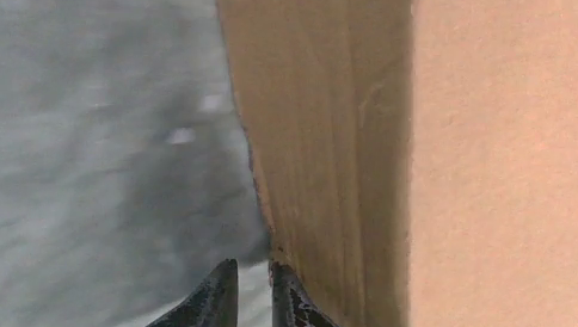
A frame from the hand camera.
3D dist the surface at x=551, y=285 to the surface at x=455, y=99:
6cm.
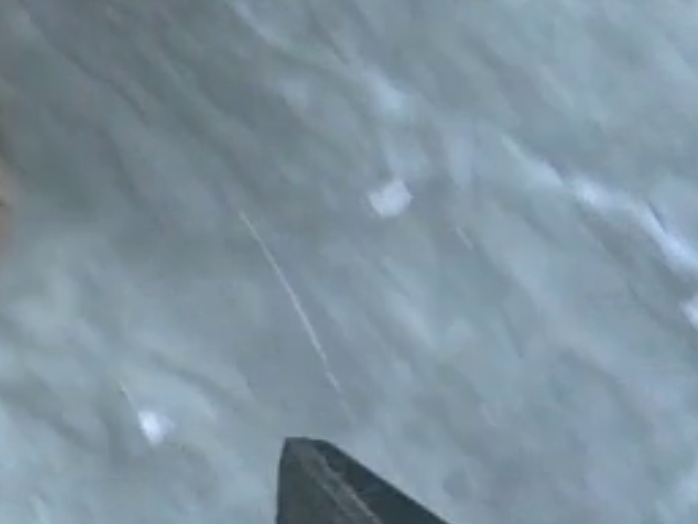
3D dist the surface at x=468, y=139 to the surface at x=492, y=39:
2cm.
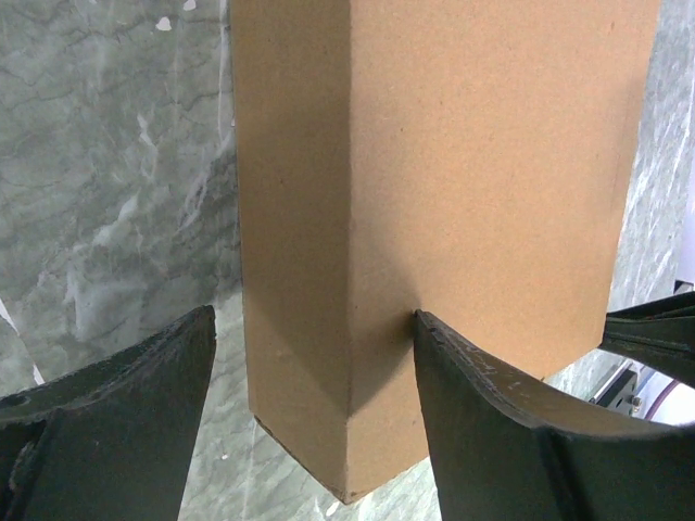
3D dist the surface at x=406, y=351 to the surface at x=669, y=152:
44cm.
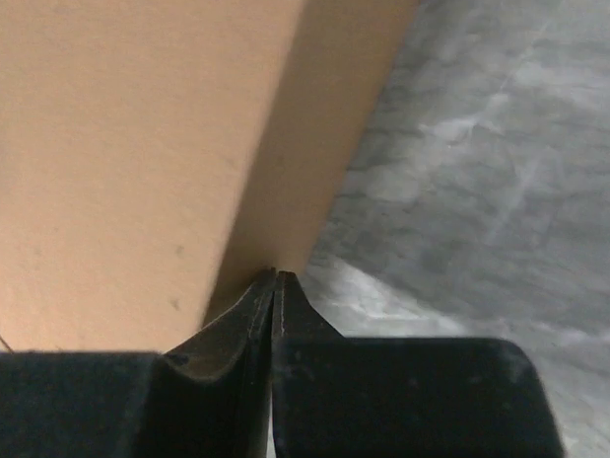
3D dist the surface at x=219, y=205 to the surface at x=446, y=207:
7cm.
